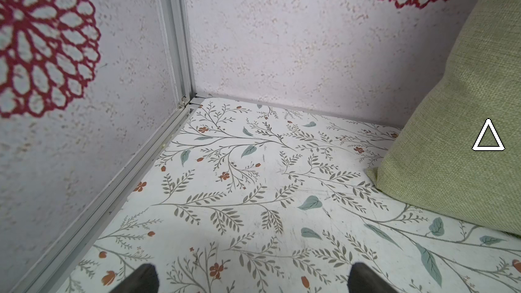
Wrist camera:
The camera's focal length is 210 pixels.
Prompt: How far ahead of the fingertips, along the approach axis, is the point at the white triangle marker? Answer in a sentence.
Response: That'd be 10.3 cm.

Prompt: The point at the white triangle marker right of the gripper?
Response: yes

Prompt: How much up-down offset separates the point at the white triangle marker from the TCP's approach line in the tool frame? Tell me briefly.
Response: Estimate: 2.5 cm up.

